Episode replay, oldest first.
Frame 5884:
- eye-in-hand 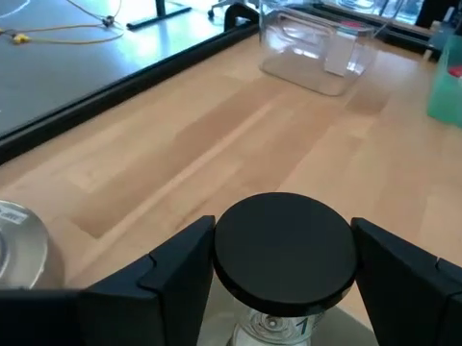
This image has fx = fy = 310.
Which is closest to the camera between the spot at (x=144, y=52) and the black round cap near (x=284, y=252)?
The black round cap near (x=284, y=252).
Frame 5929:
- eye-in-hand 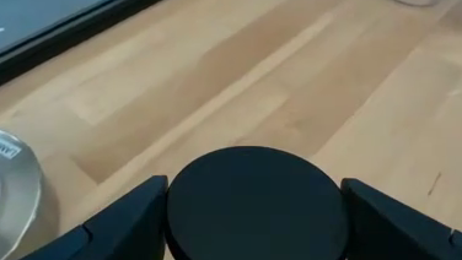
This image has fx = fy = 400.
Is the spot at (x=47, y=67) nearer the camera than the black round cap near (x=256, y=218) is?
No.
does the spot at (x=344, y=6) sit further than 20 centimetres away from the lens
Yes.
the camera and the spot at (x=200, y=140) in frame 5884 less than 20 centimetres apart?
No.
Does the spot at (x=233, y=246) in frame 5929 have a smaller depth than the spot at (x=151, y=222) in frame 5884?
Yes.
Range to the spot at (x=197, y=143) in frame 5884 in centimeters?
37.0 centimetres.
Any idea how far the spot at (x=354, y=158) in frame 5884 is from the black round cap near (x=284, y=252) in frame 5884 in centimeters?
30.7 centimetres.
